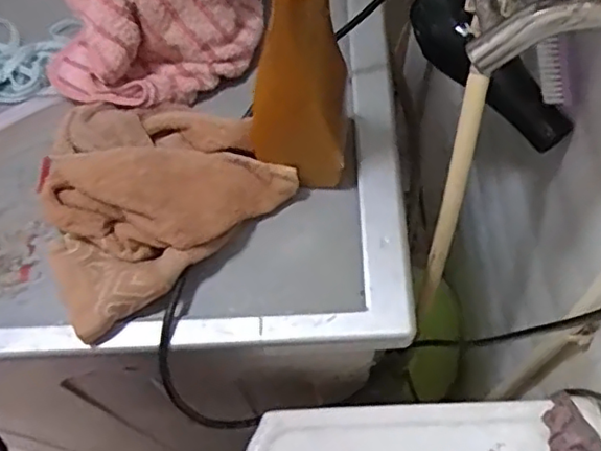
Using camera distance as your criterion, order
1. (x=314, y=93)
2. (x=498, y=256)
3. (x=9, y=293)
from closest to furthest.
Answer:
(x=314, y=93)
(x=9, y=293)
(x=498, y=256)

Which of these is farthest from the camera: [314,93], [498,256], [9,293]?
[498,256]

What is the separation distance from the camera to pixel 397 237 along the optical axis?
582mm

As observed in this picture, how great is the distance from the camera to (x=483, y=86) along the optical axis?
1.682 feet

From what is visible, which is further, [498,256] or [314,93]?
[498,256]

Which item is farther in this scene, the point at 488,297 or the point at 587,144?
the point at 488,297

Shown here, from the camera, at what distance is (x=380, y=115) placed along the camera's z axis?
64.2 centimetres

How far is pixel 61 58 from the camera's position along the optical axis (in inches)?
26.41

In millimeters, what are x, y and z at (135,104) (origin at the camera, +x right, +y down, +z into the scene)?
(-156, -116, 625)

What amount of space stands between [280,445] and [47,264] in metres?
0.273

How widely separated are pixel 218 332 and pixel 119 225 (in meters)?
0.133

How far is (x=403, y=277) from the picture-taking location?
567 mm

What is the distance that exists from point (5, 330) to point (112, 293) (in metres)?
0.103

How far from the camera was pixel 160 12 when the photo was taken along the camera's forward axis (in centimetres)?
59.9

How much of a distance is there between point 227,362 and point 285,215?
0.467 feet

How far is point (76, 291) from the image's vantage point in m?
0.580

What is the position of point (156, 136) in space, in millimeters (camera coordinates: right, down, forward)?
(-130, -82, 596)

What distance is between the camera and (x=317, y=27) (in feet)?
1.522

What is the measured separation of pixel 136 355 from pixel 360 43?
1.231 ft

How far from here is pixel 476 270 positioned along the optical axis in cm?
108.9

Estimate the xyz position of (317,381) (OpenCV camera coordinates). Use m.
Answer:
(0.019, 0.158, 0.665)

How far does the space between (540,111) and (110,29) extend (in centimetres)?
43.5
